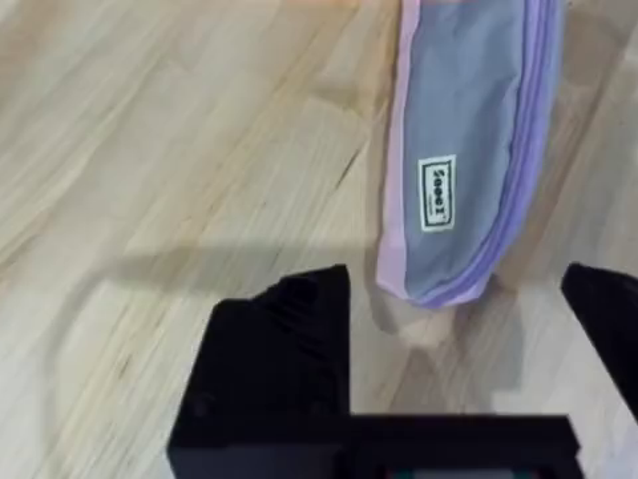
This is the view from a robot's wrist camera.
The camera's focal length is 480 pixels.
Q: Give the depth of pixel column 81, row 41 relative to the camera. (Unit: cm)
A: Pixel column 81, row 41 has a depth from the camera of 31.3 centimetres.
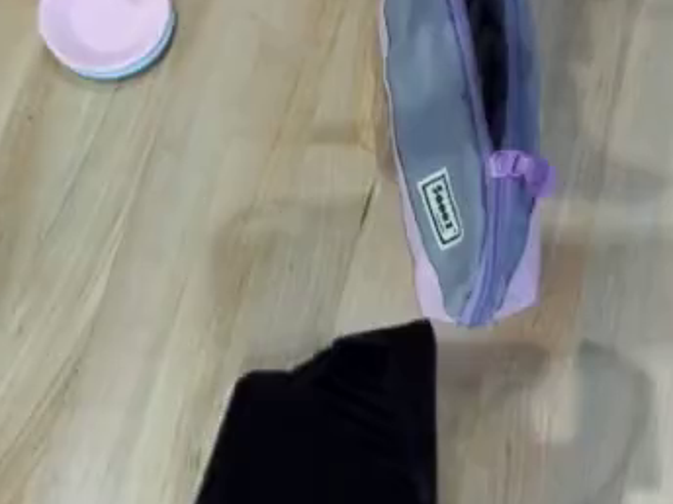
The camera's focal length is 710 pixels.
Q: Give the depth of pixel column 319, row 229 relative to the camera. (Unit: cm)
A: Pixel column 319, row 229 has a depth from the camera of 43.6 centimetres.
